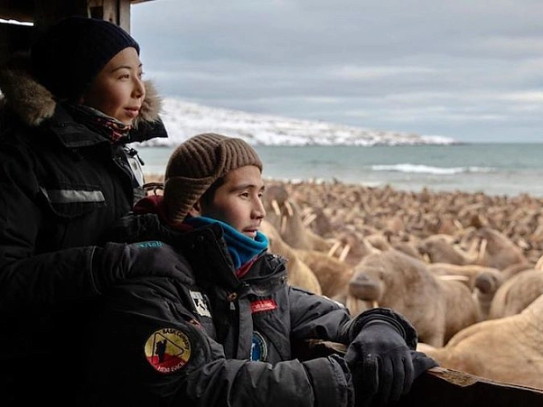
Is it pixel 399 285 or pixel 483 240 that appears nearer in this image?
pixel 399 285

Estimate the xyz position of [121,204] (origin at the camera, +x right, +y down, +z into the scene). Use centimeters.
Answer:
(-45, 0, 254)

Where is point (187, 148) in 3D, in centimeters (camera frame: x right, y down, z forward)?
(-23, -15, 237)

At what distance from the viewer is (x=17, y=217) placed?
2261 mm

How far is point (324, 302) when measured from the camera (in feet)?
8.51

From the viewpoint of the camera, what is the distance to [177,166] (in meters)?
2.36

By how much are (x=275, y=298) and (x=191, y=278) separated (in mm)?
329

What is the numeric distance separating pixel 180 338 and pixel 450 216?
14401mm

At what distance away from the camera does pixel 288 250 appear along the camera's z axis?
8.15 metres

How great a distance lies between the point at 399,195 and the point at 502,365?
700 inches

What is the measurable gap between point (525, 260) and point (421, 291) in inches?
130

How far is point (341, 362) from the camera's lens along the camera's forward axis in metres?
2.02

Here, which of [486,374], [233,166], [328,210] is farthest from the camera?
[328,210]

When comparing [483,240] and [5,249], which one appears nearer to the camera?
[5,249]

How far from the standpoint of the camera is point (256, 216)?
7.62 ft

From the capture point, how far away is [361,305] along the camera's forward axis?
274 inches

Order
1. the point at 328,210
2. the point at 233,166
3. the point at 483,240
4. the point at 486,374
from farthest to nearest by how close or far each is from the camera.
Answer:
the point at 328,210 > the point at 483,240 > the point at 486,374 > the point at 233,166

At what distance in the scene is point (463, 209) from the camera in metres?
17.0

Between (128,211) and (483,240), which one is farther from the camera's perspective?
(483,240)

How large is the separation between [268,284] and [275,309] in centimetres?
10

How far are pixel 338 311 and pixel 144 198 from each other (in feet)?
2.19

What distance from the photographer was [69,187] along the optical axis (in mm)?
2400

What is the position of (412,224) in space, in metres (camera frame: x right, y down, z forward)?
(2.42, 0.36, 14.64)
